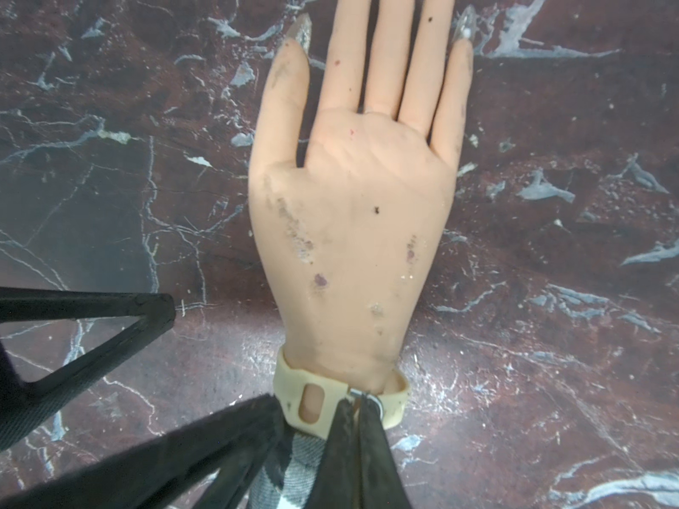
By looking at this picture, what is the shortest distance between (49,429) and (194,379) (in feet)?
0.358

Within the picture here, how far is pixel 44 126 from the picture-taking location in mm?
179

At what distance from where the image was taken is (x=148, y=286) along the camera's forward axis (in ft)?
0.576

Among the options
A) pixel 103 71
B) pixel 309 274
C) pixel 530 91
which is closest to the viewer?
pixel 309 274

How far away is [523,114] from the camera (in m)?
0.135

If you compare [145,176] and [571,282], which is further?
[145,176]

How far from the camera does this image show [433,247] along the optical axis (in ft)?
0.403

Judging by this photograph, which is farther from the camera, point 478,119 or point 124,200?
point 124,200

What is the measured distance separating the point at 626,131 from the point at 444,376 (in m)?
0.142

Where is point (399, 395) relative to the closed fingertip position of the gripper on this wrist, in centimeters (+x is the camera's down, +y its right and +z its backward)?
(0.7, 2.1, -2.8)

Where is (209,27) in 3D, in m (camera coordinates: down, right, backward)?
(-0.115, -0.070, -0.158)

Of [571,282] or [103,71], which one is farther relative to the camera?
[103,71]

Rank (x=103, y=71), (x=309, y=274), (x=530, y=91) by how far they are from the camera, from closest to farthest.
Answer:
(x=309, y=274) → (x=530, y=91) → (x=103, y=71)

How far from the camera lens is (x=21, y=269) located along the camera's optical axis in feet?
0.621

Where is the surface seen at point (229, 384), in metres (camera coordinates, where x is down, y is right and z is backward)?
(0.071, -0.064, -0.172)

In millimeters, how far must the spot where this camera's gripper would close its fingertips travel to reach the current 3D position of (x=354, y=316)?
32

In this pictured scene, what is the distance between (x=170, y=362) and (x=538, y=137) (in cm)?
23.2

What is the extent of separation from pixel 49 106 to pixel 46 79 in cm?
1.4

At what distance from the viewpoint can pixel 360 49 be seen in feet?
0.409

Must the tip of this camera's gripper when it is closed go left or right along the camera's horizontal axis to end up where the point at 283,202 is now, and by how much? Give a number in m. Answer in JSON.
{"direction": "left", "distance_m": 0.026}

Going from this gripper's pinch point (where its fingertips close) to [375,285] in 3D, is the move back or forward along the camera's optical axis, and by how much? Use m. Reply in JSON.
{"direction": "forward", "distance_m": 0.020}

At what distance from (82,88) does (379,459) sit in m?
0.234

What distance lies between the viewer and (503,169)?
138 mm

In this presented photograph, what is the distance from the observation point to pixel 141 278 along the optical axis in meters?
0.176

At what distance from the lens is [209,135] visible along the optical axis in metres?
0.162

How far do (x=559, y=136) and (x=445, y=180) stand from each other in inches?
2.59

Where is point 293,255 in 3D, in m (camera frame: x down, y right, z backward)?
(0.000, -0.017, -0.109)
